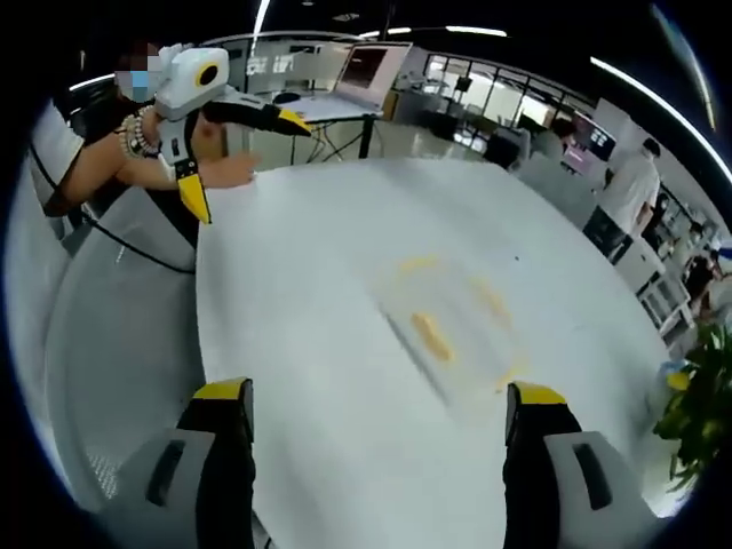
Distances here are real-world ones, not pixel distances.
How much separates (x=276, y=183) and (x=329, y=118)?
22.2cm

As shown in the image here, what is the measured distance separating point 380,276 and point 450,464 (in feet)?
0.896

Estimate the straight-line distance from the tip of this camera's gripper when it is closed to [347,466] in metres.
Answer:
0.147

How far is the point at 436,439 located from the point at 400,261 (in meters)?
0.269

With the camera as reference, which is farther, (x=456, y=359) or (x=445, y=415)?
(x=456, y=359)

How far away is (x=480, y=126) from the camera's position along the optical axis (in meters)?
3.621

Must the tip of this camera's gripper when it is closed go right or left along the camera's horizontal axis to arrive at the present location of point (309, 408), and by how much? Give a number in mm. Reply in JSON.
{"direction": "left", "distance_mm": 81}

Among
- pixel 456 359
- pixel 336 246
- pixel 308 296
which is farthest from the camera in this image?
pixel 336 246

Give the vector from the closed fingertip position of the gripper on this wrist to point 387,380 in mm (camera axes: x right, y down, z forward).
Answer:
(1, 60, 129)

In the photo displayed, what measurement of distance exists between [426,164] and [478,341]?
63.5cm

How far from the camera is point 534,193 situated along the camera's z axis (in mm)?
833

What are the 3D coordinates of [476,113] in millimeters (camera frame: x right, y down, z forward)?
(1929, -3178, 3579)

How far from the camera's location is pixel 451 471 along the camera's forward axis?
189 millimetres

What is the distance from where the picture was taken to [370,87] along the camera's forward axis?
0.561 meters

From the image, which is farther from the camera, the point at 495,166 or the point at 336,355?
the point at 495,166

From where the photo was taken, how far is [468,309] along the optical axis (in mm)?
346

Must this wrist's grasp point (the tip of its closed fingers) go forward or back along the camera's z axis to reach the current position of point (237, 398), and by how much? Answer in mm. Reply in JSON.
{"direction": "back", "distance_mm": 48}

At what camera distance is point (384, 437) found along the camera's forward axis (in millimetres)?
212

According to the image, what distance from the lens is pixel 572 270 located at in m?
0.495

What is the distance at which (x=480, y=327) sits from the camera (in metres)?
0.327

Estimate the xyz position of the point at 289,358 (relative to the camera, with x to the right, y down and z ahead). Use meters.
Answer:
(-0.098, 0.091, 0.253)

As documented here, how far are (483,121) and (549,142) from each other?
2649 mm

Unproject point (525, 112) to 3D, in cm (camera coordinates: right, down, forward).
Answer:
(266.8, -296.9, 293.9)

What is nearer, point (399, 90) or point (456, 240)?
point (456, 240)

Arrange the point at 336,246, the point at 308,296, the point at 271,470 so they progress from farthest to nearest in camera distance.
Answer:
the point at 336,246 > the point at 308,296 > the point at 271,470

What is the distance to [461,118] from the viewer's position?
3.772m

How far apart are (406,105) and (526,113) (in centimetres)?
240.4
